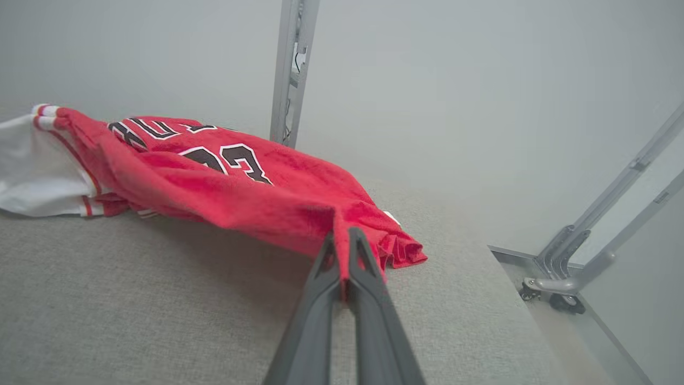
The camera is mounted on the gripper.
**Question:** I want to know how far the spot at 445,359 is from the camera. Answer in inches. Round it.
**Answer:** 8 inches

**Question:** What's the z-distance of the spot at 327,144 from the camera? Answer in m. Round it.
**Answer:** 0.73 metres

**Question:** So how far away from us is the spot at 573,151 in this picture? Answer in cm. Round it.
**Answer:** 71 centimetres

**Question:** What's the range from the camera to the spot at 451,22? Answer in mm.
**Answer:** 587 millimetres

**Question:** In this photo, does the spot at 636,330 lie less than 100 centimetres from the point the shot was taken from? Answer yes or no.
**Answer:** yes

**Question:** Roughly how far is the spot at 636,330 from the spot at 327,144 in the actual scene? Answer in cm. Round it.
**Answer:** 89 centimetres

